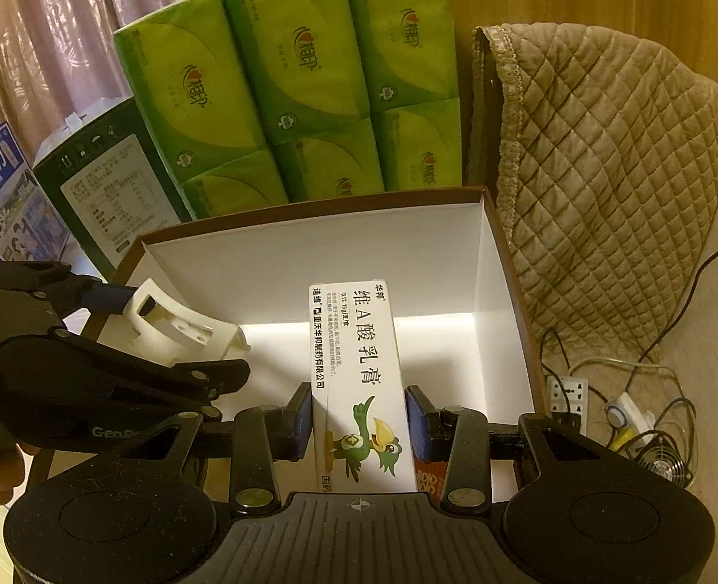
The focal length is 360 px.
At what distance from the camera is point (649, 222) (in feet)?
1.243

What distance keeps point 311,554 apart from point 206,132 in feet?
0.872

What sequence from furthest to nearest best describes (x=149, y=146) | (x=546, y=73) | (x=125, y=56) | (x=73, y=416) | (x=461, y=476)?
(x=149, y=146) > (x=546, y=73) > (x=125, y=56) > (x=73, y=416) > (x=461, y=476)

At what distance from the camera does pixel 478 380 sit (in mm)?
243

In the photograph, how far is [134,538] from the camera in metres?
0.039

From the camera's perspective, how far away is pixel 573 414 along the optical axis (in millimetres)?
452

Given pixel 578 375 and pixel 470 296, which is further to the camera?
pixel 578 375

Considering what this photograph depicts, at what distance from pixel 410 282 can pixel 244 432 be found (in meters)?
0.191

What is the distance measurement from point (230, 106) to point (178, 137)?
0.045 meters

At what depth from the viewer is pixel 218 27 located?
0.597ft

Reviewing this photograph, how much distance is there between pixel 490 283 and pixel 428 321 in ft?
0.290

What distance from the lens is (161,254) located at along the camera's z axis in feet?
0.803

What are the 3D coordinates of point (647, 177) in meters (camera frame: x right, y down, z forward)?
(0.368, -0.151, 0.339)

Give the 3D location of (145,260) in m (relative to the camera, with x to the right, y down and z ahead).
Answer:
(-0.161, -0.026, 0.240)

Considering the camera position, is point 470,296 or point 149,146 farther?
point 149,146

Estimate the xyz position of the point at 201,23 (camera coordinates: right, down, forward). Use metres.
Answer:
(-0.104, -0.180, 0.176)

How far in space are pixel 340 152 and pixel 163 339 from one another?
19.2cm

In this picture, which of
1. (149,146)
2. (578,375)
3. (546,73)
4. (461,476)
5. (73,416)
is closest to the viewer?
(461,476)

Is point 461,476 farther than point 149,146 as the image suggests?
No

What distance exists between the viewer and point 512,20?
27.7 centimetres

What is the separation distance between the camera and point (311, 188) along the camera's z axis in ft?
0.956

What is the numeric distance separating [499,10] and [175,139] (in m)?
0.337

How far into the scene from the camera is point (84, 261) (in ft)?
1.506
